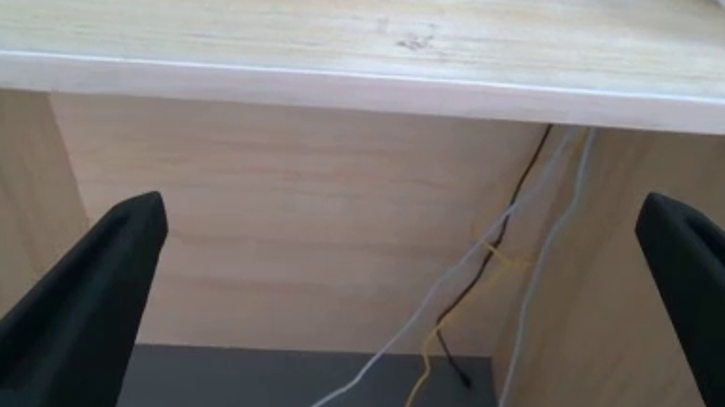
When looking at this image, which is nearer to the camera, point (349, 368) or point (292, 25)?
point (292, 25)

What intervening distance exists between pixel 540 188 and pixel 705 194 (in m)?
0.332

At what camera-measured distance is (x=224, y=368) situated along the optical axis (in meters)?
1.157

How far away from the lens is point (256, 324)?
115.5 centimetres

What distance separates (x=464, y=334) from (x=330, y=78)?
0.948m

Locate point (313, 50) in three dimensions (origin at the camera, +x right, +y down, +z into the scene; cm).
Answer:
(-2.6, -7.4, 30.8)

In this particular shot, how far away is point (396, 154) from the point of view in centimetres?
88.8

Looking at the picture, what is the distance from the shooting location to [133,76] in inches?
11.65

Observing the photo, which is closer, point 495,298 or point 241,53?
point 241,53

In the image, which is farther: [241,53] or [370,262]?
[370,262]

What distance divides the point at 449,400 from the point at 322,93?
37.98 inches

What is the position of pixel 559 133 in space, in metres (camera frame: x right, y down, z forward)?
(0.262, -0.093, 0.848)

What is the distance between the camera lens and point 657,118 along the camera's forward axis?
32.2 cm

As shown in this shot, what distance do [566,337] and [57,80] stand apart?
2.507 ft

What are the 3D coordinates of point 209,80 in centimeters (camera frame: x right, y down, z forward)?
(-7.5, -5.8, 29.9)

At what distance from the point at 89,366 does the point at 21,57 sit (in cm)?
24.6

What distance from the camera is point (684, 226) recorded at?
121mm

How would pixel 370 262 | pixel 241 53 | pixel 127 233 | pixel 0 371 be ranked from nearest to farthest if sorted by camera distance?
pixel 0 371 < pixel 127 233 < pixel 241 53 < pixel 370 262

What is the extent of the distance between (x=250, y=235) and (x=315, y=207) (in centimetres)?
12.4

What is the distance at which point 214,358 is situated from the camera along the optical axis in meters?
1.167

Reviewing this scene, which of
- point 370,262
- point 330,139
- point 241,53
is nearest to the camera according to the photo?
point 241,53

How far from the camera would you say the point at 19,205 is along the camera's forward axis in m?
0.755

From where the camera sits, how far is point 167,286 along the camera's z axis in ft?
3.558
